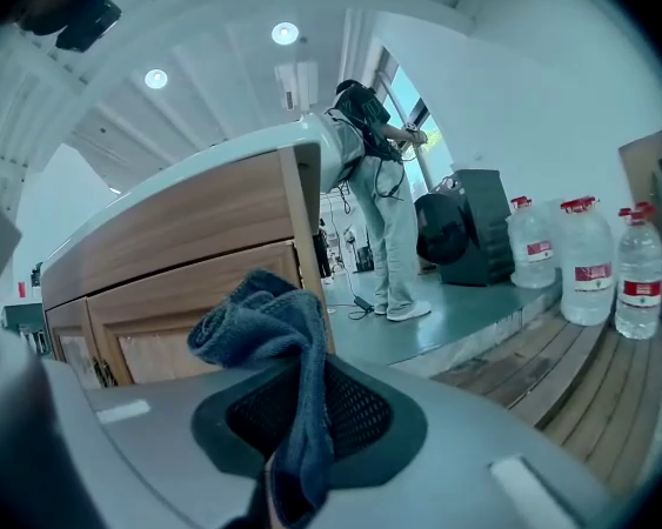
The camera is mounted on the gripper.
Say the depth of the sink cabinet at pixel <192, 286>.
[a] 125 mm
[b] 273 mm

a

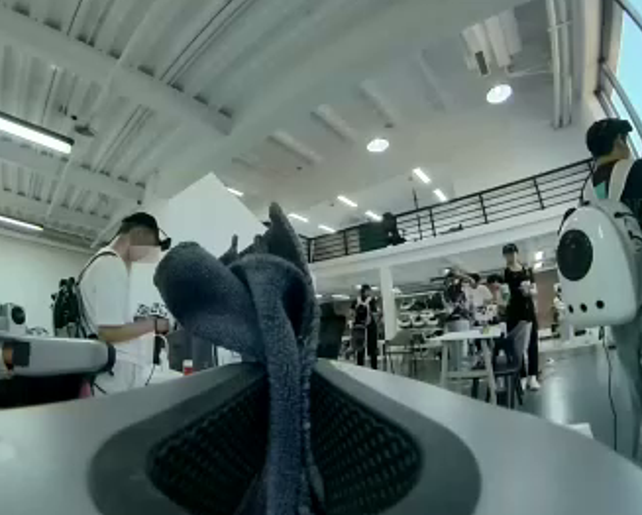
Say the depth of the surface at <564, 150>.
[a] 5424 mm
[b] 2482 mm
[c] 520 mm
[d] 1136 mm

a

